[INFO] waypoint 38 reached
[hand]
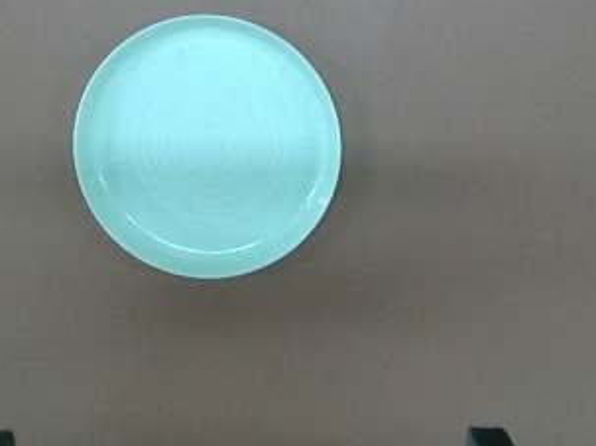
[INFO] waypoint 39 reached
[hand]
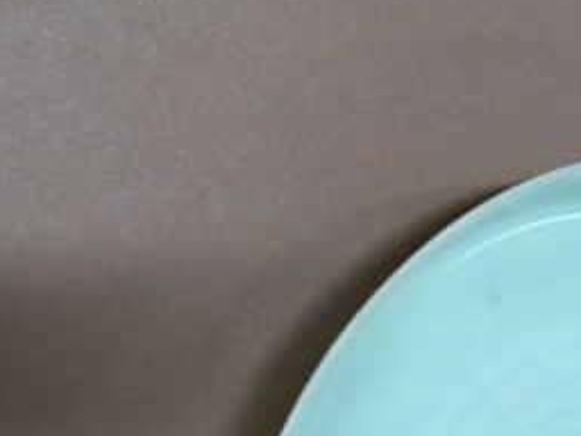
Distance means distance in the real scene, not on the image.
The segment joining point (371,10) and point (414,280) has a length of 2 inches.
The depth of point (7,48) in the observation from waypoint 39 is 6 inches.
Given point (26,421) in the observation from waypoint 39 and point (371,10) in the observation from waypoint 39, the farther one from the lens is point (371,10) in the observation from waypoint 39.
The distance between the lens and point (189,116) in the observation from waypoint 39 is 6 inches.
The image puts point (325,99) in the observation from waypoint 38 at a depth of 21 inches.
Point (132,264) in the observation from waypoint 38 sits 22 inches from the camera.
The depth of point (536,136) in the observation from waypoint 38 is 21 inches.
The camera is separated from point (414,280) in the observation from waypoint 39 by 7 inches.
